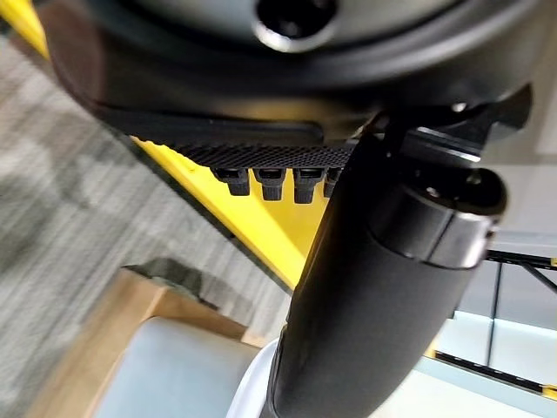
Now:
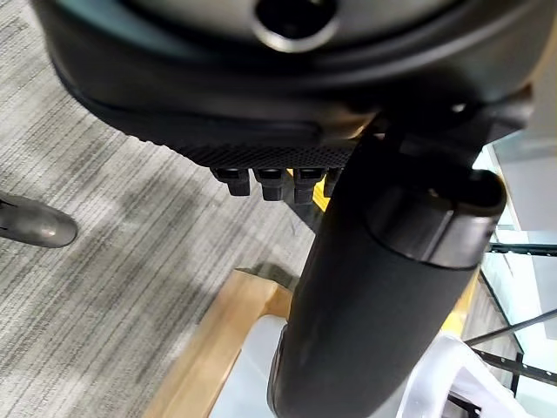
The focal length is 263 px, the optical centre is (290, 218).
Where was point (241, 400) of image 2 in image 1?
[124, 397]
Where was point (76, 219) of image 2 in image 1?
out of view
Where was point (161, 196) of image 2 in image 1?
[24, 195]
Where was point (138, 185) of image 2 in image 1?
out of view
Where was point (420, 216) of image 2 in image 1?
on the gripper
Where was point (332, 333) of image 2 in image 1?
on the gripper
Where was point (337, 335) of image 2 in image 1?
on the gripper
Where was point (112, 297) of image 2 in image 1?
out of view
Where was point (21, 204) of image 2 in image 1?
out of view
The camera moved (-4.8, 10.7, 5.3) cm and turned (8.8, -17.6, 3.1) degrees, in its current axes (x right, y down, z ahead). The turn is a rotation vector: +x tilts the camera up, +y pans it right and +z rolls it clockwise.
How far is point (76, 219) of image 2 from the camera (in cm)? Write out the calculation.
Match in image 1: out of view, so can't triangulate
Depth ≈ 44.6 cm
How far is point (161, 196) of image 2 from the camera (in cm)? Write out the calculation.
Match in image 1: (24, 195)
Lens distortion: small
With the camera's turn undone = (24, 195) rotated by (-8.8, 17.6, -3.1) degrees = (152, 246)
Disparity in y = 246 − 196 = 50 px
Pixels from centre = 246 − 218 = 28 px
Depth = (focal length × move down − pixels from centre × move ahead) / disparity = (263 × 10.7 − 28 × 5.3) / 50 = (2814.1 − 148.4) / 50 = 2665.7 / 50 = 53.3 cm
